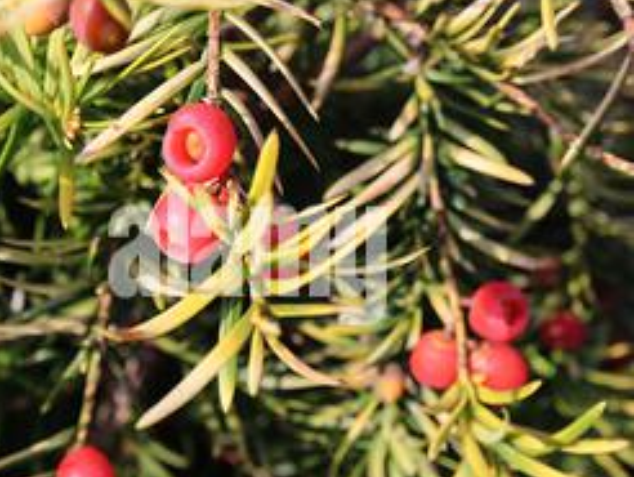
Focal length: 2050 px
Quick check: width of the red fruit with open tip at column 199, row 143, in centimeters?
1.0 cm or so.
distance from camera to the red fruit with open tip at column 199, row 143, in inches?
The camera is 11.5 in from the red fruit with open tip at column 199, row 143.
